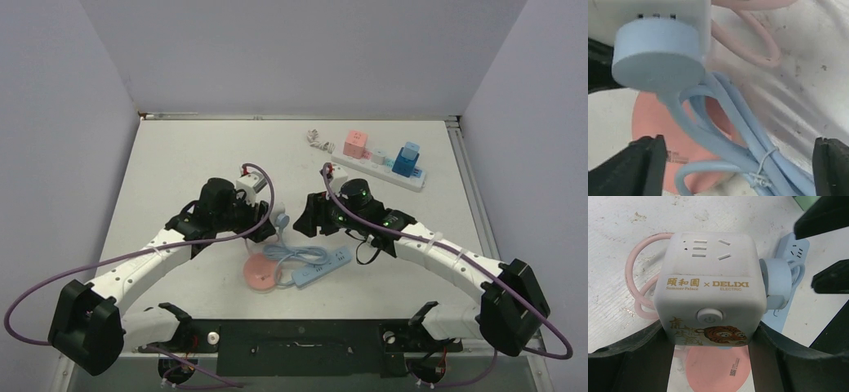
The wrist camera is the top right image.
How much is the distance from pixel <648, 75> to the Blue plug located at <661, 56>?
Roughly 0.6 inches

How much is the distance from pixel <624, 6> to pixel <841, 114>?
Roughly 7.1 inches

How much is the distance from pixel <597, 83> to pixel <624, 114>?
Roughly 8.3 inches

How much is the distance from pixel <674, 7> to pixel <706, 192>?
Roughly 8.6 inches

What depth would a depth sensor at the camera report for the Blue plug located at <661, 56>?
Roughly 6.1 inches

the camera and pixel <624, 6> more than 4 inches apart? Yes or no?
Yes

